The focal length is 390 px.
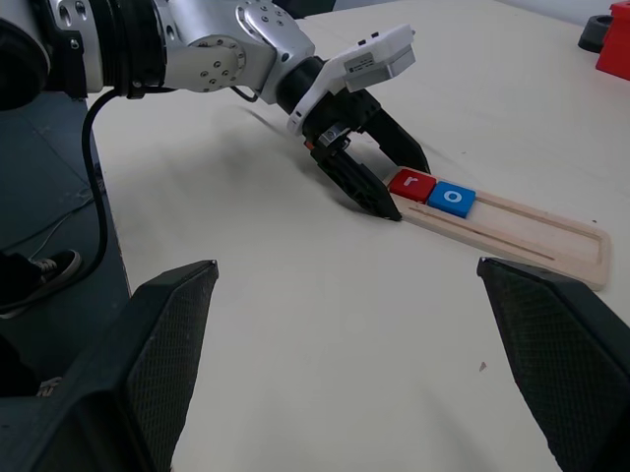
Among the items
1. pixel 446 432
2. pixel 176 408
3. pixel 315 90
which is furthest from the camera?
pixel 315 90

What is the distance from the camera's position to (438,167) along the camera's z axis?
35.0 centimetres

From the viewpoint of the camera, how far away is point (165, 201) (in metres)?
0.32

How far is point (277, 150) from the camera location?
1.205ft

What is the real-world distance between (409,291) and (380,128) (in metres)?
0.15

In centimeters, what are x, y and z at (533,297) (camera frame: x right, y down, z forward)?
(4.6, 1.3, 7.9)

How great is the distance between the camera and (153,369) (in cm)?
6.3

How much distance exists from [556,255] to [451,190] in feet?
0.29

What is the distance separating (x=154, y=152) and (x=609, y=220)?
1.295ft

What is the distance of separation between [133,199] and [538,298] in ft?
1.04

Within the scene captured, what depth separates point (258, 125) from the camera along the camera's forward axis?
0.41 m

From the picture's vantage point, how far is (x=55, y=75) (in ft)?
0.81

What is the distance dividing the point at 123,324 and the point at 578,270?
289mm

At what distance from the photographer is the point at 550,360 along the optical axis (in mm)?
73

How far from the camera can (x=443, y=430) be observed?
0.635ft

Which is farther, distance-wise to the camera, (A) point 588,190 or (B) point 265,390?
(A) point 588,190

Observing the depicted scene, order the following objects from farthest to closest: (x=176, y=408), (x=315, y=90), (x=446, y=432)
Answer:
(x=315, y=90) > (x=446, y=432) > (x=176, y=408)

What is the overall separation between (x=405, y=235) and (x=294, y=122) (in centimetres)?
12.2

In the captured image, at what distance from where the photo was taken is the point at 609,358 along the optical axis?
6.1 cm

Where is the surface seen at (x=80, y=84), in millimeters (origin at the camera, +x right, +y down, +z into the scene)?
(-152, -101, 255)

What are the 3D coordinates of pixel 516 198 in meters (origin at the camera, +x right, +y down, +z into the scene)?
(0.170, -0.031, 0.318)

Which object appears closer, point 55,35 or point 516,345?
point 516,345

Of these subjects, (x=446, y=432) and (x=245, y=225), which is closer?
(x=446, y=432)
